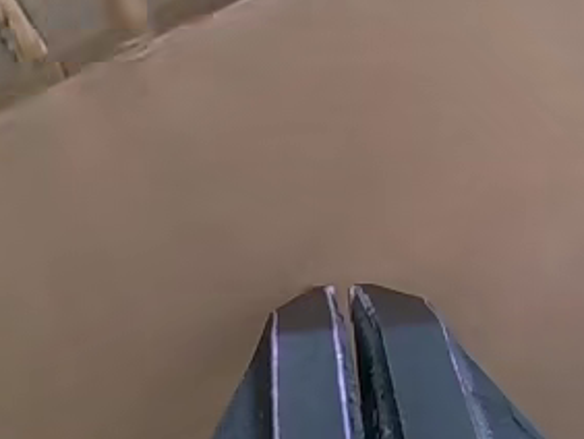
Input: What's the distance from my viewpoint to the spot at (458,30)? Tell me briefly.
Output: That's 11.1 centimeters.
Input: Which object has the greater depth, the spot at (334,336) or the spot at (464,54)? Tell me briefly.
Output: The spot at (464,54) is further.
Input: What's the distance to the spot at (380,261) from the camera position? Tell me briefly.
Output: Approximately 10.8 centimeters.
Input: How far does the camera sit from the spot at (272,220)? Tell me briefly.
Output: 10.0 centimeters.
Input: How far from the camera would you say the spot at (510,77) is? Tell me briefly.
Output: Estimated at 11.5 centimeters.
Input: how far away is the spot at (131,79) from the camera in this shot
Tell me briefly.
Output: About 9.6 centimeters from the camera.
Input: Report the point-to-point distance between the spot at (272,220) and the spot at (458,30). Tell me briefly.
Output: Around 3.7 centimeters, point to point.
